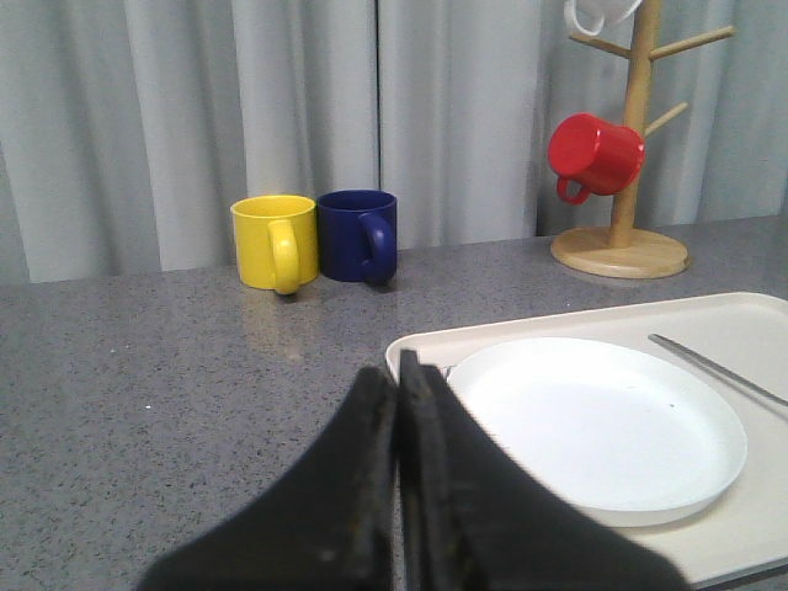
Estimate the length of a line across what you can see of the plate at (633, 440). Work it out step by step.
True size ~ 18.3 cm
Opposite edges: (486, 347), (720, 496)
Size in pixels = sqrt((720 - 486)**2 + (496 - 347)**2) = 277 px
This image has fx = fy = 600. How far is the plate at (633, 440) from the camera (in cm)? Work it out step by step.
Depth = focal length * true size / size in pixels = 600 * 18.3 / 277 = 39.6 cm
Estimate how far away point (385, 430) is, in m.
0.10
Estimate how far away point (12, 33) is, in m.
0.58
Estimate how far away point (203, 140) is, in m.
0.67
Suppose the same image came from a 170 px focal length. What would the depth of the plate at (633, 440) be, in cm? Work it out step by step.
Depth = focal length * true size / size in pixels = 170 * 18.3 / 277 = 11.2 cm
